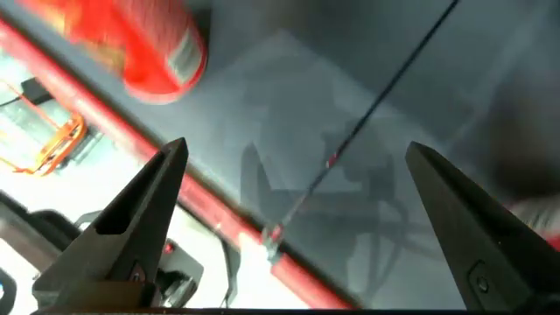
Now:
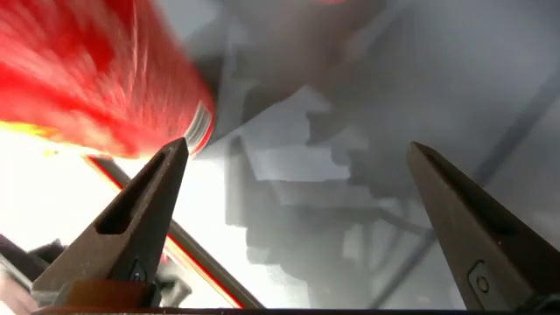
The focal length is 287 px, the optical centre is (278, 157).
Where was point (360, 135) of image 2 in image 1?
[312, 53]
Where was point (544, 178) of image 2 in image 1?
[485, 82]
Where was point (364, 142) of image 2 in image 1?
[315, 59]
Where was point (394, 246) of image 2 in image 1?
[347, 145]
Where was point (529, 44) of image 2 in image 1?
out of view
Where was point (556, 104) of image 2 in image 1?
[491, 18]
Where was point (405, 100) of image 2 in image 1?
[351, 23]
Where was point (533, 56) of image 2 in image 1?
out of view
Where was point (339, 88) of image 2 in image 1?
[291, 17]
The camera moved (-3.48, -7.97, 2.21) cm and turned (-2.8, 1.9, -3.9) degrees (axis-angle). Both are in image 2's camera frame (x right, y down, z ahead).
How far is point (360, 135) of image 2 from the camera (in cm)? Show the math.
Match in image 1: (312, 53)
Lens distortion: small
With the camera's turn undone = (312, 53) rotated by (2.8, -1.9, 3.9) degrees = (311, 40)
Shift in y = 40 - 135 = -95 px
Pixels from centre = 40 - 157 = -117 px
Depth = (focal length · move down - pixels from centre · move ahead) / shift = (287 · (-7.97) - (-117) · 2.21) / (-95) = (-2287.39 - (-258.57)) / (-95) = -2028.82 / (-95) = 21.4 cm
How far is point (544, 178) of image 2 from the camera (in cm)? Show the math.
Match in image 1: (485, 82)
Lens distortion: small
With the camera's turn undone = (485, 82) rotated by (2.8, -1.9, 3.9) degrees = (478, 83)
Shift in y = 83 - 178 = -95 px
Pixels from centre = 83 - 157 = -74 px
Depth = (focal length · move down - pixels from centre · move ahead) / shift = (287 · (-7.97) - (-74) · 2.21) / (-95) = (-2287.39 - (-163.54)) / (-95) = -2123.85 / (-95) = 22.4 cm
